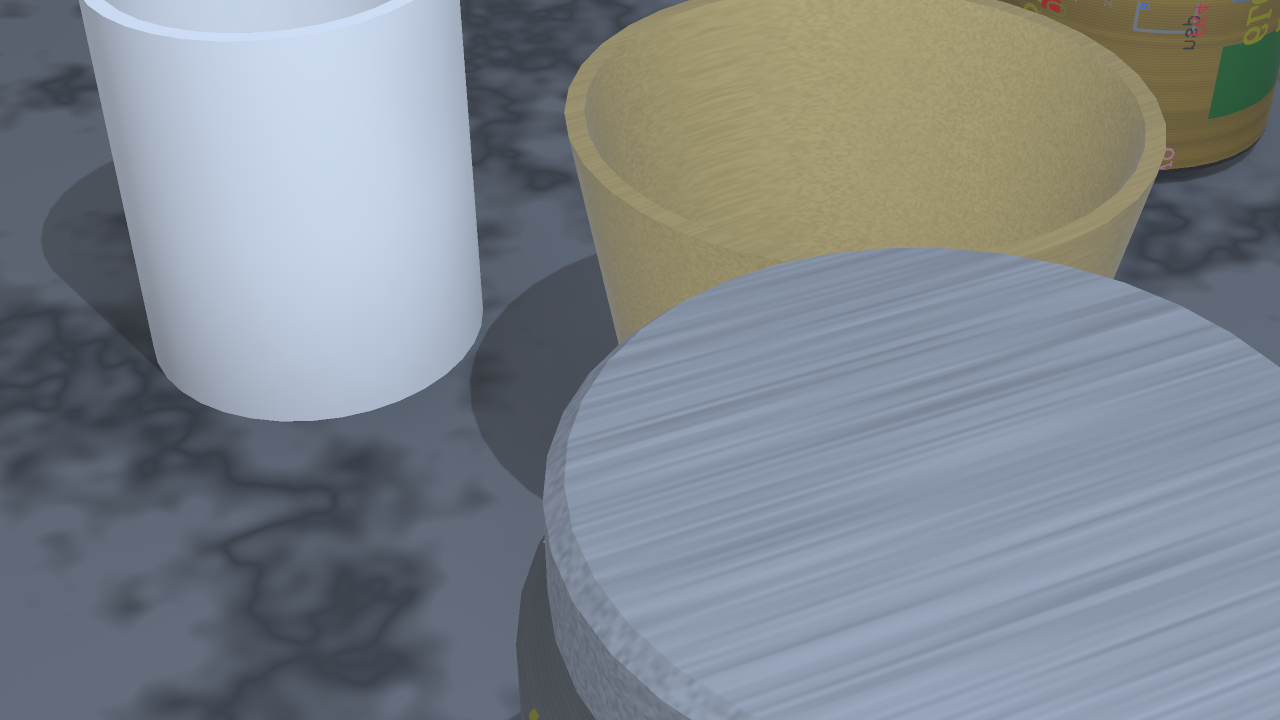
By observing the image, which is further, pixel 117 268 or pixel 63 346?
pixel 117 268

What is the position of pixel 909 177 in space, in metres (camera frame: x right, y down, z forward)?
(0.048, -0.033, 0.313)

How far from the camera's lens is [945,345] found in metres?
0.173

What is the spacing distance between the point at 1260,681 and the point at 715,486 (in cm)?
4.8

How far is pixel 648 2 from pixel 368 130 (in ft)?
0.621

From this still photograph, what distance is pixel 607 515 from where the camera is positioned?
0.154 m

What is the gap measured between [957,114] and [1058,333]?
0.446ft

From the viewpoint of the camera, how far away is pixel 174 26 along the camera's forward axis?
0.335 metres

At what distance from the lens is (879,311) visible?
17.8cm

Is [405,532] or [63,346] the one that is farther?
[63,346]

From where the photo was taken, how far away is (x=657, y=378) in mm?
169

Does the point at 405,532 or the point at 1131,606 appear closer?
the point at 1131,606

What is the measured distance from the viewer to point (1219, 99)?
38.2cm

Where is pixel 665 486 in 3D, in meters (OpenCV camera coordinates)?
(0.002, 0.011, 0.157)

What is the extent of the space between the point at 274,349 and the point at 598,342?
0.065 meters

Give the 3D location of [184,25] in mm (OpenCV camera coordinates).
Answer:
(-88, -64, 337)

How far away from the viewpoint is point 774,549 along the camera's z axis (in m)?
0.150

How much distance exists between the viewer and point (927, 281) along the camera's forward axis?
0.182m

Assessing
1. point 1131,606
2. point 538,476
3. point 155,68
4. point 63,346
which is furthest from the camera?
point 63,346

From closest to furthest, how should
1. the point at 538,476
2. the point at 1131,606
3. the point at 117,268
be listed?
1. the point at 1131,606
2. the point at 538,476
3. the point at 117,268

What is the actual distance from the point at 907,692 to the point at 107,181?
12.03 inches

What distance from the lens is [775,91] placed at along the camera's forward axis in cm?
30.7

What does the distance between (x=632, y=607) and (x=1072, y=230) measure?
0.117 meters
